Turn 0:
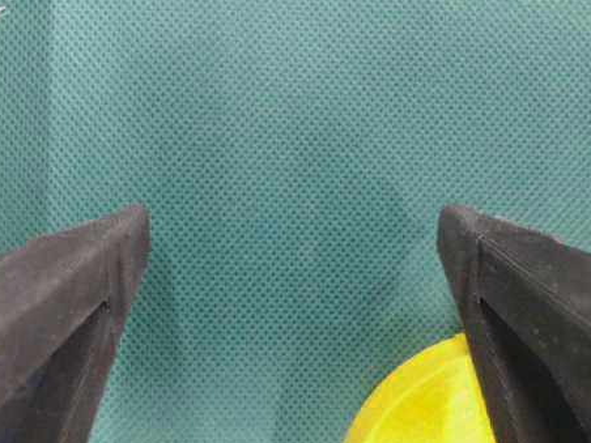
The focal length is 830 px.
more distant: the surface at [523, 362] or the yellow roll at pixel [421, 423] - The yellow roll at pixel [421, 423]
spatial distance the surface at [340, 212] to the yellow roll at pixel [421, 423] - 1.8 in
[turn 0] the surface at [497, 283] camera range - 4.7 in
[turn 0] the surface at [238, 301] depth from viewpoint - 6.9 in
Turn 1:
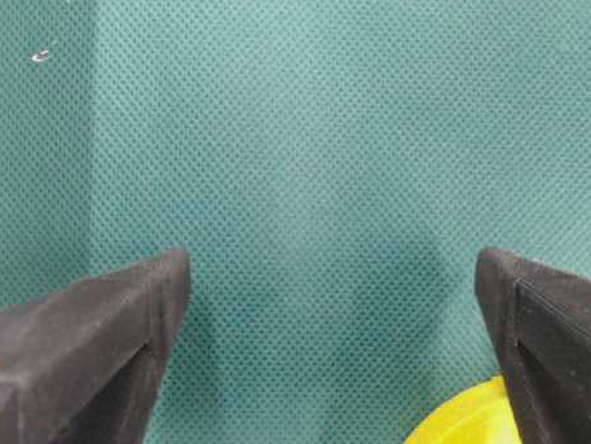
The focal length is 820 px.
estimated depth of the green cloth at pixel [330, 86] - 6.9 in
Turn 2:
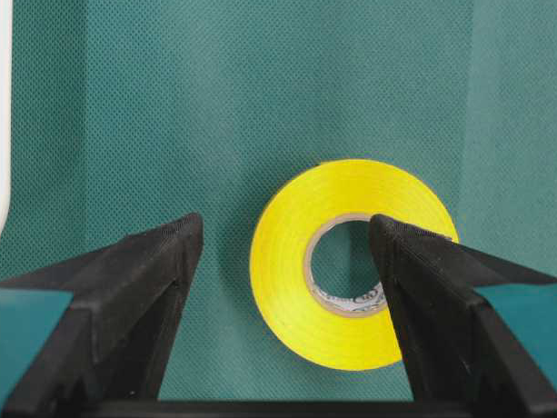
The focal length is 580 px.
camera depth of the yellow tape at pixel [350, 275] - 8.9 in
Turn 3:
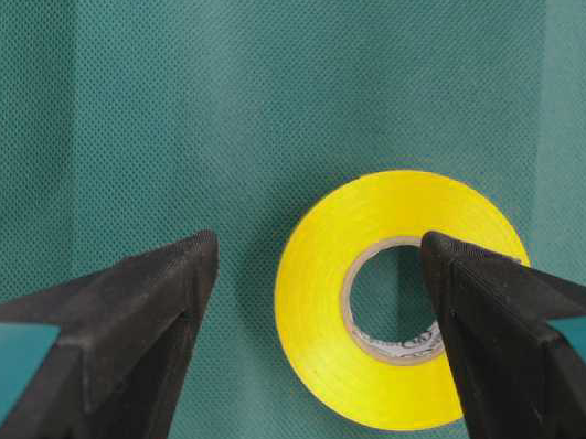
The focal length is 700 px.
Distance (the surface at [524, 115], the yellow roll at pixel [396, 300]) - 2.8 in
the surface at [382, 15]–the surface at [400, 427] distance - 4.9 in
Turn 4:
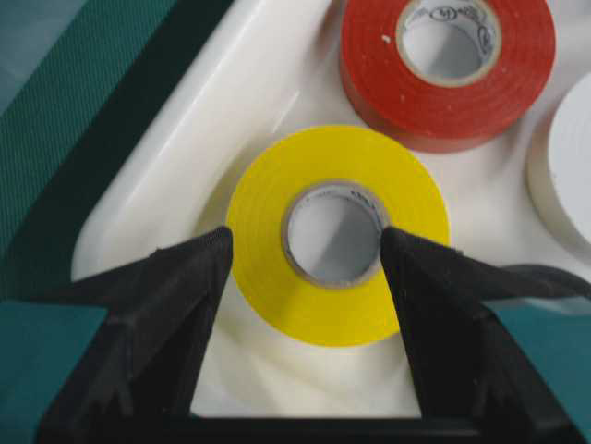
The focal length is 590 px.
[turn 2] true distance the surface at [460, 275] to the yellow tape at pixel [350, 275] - 5.0 in
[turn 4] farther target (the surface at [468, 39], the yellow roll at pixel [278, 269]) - The surface at [468, 39]
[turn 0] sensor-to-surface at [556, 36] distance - 7.0 in
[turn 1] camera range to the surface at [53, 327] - 3.7 in
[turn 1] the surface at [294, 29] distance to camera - 6.9 in
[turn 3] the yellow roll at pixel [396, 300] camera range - 8.7 in
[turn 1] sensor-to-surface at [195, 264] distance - 6.9 in
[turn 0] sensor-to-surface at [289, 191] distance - 6.9 in
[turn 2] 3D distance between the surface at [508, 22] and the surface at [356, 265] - 4.3 in
